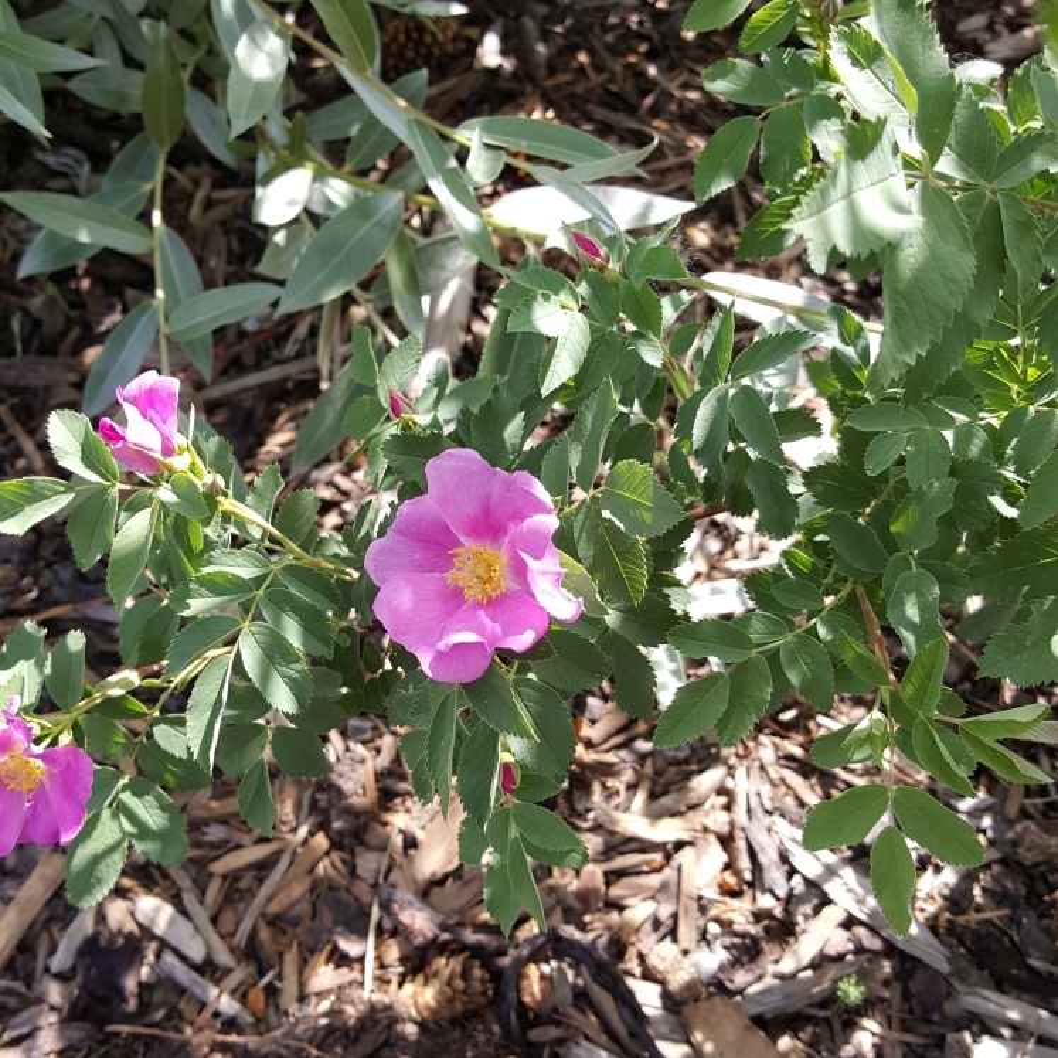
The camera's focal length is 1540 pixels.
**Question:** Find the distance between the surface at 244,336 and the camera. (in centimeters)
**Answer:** Somewhere near 61.2 centimeters.

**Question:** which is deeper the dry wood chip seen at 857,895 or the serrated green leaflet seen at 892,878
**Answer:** That would be the dry wood chip.

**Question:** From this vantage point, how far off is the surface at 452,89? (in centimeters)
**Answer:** Roughly 63.0 centimeters.

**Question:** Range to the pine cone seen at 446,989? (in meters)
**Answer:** The depth is 0.480 meters.

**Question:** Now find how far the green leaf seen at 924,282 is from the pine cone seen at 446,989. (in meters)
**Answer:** About 0.285 meters apart.

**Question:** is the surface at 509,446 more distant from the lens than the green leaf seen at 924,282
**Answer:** yep

